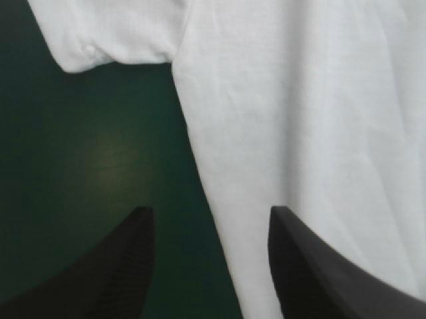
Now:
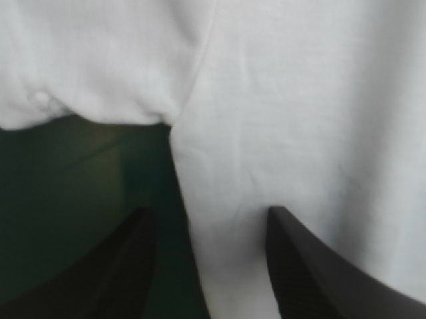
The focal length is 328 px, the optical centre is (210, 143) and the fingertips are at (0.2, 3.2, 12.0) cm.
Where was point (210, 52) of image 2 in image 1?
[193, 11]
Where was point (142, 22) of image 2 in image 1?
out of view
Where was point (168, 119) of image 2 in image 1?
[169, 57]
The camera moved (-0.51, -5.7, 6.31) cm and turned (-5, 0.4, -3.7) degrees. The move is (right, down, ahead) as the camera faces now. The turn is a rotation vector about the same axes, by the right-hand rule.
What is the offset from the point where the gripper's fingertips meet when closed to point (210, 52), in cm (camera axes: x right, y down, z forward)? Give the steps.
Match in image 1: (193, 11)
Lens distortion: small
Without the rotation = (193, 11) rotated by (5, -0.4, 3.7) degrees = (200, -25)
Disparity in y = -25 - 52 = -77 px
Pixels from centre = -25 - 143 = -168 px
Depth = (focal length × move down - pixels from centre × move ahead) / disparity = (328 × (-5.7) - (-168) × 6.31) / (-77) = (-1869.6 - (-1060.08)) / (-77) = -809.52 / (-77) = 10.5 cm
Right of the camera = (x - centre x) × depth / focal length = (210 - 210) × 10.5 / 328 = 0.0 cm
Down from the camera = (y - centre y) × depth / focal length = (52 - 143) × 10.5 / 328 = -2.9 cm
From the fingertips = (right, down, depth) - fingertips = (0.0, -2.9, 10.5) - (0.2, 3.2, 12.0) = (-0.2, -6.1, -1.5) cm
If I closed now, would that point be between the fingertips? no
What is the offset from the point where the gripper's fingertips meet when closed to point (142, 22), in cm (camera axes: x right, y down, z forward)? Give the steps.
Match in image 1: out of view, so can't triangulate
Depth ≈ 11.0 cm
Right of the camera = (x - centre x) × depth / focal length = (142 - 210) × 11.0 / 328 = -2.3 cm
Down from the camera = (y - centre y) × depth / focal length = (22 - 143) × 11.0 / 328 = -4.1 cm
From the fingertips = (right, down, depth) - fingertips = (-2.3, -4.1, 11.0) - (0.2, 3.2, 12.0) = (-2.5, -7.3, -1.0) cm
If I closed now, would that point be between the fingertips? no
